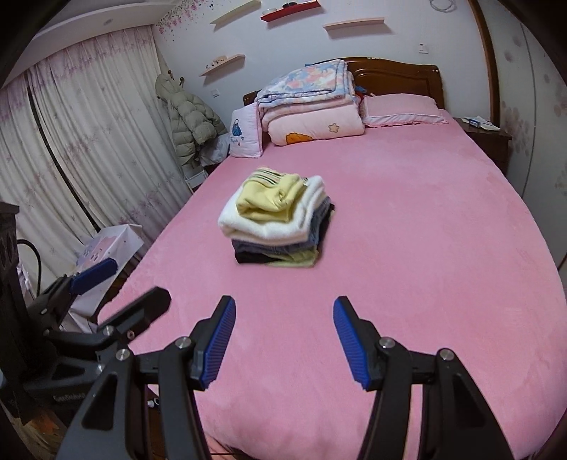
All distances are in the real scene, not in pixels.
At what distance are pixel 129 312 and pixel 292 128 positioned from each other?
1401 millimetres

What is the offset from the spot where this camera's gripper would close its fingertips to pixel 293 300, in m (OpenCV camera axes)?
(0.022, 0.105, 0.400)

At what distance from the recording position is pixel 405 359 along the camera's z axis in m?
0.067

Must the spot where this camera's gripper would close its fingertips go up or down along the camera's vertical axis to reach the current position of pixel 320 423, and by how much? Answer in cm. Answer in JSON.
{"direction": "down", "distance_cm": 29.4}

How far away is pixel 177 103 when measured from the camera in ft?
4.765

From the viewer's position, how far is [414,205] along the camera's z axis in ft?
2.038

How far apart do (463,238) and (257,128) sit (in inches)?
52.04

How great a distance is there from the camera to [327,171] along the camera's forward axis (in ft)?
3.109

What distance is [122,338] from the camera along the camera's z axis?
0.081 meters

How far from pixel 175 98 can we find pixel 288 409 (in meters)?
2.187

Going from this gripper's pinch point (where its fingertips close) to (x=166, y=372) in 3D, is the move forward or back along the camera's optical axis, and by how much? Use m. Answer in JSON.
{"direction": "back", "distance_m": 0.067}

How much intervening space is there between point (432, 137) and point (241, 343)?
135.8 centimetres

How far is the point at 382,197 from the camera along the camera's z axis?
70.1cm

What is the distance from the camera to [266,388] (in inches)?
14.79

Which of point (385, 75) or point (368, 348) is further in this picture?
point (385, 75)

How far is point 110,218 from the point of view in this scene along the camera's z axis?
1390mm

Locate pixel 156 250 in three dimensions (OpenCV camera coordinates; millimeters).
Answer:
(-642, 35, 953)

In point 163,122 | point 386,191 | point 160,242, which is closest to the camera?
point 386,191

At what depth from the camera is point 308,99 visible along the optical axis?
1.093m

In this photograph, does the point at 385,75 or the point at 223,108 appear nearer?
the point at 385,75

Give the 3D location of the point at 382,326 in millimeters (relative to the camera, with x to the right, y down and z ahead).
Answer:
(206, 174, 402)

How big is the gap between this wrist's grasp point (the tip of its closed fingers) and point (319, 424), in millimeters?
343

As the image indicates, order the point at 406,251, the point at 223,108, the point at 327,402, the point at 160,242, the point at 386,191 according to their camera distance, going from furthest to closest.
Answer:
the point at 223,108, the point at 160,242, the point at 386,191, the point at 406,251, the point at 327,402

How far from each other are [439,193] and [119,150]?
7.311ft

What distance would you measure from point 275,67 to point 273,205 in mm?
1748

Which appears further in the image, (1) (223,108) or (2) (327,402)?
(1) (223,108)

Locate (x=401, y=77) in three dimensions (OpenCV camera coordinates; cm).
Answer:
(90.0, -128.8, 112.0)
